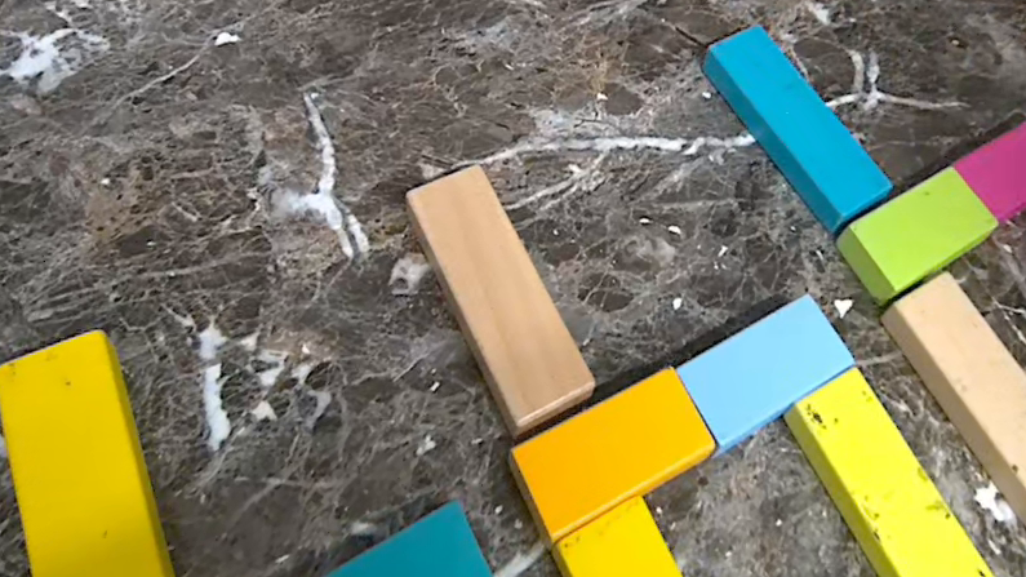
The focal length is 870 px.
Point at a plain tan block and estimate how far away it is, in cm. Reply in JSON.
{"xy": [501, 297], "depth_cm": 29.4}
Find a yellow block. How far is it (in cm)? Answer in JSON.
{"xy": [92, 506], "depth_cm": 23.9}
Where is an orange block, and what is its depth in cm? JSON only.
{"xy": [613, 451], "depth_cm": 27.3}
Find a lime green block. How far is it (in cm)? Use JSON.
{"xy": [914, 230], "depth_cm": 34.0}
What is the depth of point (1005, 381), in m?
0.316
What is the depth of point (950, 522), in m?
0.284
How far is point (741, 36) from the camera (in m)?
0.374
